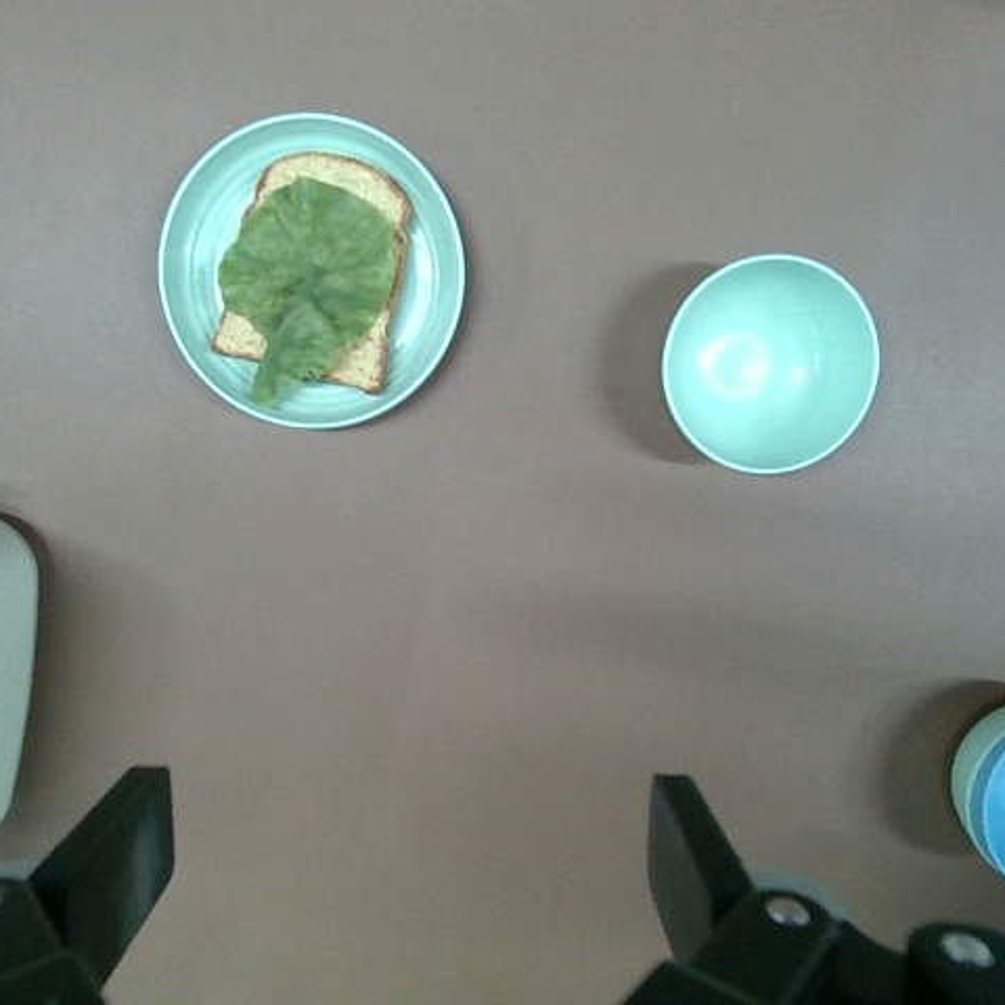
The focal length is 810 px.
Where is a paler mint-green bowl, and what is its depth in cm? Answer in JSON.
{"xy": [771, 361], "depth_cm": 54.5}
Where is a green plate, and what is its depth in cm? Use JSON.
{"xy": [212, 199], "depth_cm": 53.3}
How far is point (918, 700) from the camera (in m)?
0.59
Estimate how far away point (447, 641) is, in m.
0.59
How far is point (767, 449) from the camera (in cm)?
53.1
